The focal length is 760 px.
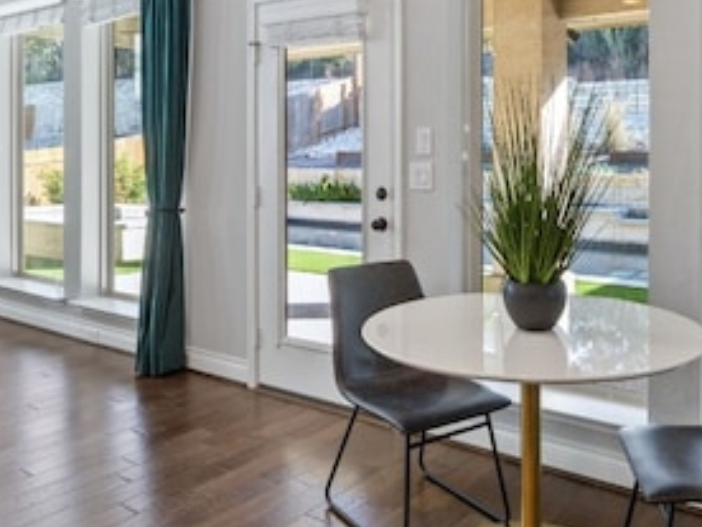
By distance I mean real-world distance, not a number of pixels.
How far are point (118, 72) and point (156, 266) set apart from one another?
1.56 meters

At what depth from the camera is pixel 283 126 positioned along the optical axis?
13.0 feet

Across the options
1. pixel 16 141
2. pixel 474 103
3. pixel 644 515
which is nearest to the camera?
pixel 644 515

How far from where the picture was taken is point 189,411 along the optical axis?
12.9ft

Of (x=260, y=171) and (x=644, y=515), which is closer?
(x=644, y=515)

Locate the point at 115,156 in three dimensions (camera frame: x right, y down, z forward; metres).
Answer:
(-1.58, -0.75, 5.34)

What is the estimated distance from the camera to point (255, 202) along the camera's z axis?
4.11 meters

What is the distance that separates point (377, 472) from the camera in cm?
311

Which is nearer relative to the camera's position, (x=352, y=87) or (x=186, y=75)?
(x=352, y=87)

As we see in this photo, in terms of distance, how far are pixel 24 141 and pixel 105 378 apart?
248 centimetres

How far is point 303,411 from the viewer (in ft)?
12.7

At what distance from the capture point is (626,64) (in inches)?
110

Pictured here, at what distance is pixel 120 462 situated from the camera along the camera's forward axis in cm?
332

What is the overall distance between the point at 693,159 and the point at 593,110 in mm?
505

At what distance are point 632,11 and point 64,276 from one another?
4.20 m

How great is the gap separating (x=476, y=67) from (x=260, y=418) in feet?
6.29

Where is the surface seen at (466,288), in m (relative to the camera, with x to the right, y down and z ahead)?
(0.52, 0.10, 3.35)

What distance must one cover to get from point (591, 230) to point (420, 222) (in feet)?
2.49

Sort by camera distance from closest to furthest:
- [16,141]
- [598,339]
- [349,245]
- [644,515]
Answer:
[598,339] < [644,515] < [349,245] < [16,141]

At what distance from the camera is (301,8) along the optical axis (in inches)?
147

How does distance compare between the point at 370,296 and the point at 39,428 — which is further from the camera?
the point at 39,428

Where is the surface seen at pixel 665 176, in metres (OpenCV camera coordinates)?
(1.13, -0.31, 2.62)

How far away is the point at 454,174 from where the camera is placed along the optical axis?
3258 mm
